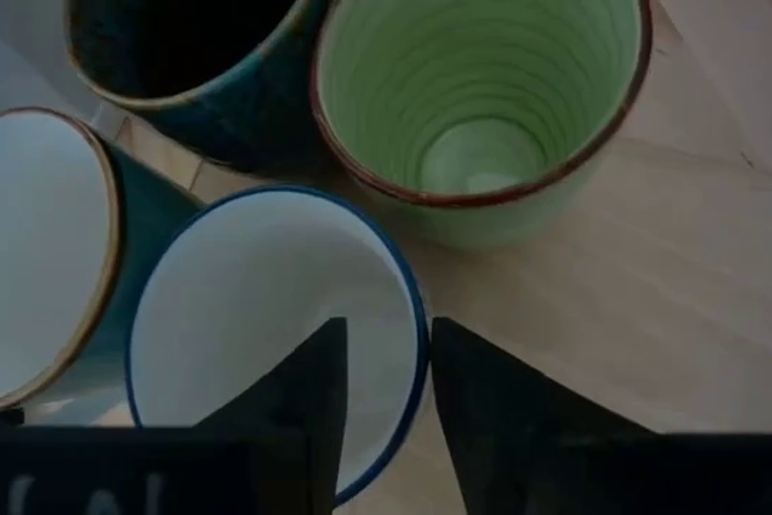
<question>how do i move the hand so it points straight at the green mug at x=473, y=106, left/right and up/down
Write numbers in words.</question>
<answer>right by four centimetres, up by five centimetres</answer>
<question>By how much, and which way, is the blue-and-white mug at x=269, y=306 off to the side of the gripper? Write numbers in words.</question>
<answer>left by four centimetres</answer>
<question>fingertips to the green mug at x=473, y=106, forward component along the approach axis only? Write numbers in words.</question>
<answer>twelve centimetres</answer>
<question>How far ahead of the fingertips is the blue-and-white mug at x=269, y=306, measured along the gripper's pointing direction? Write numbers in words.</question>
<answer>four centimetres</answer>
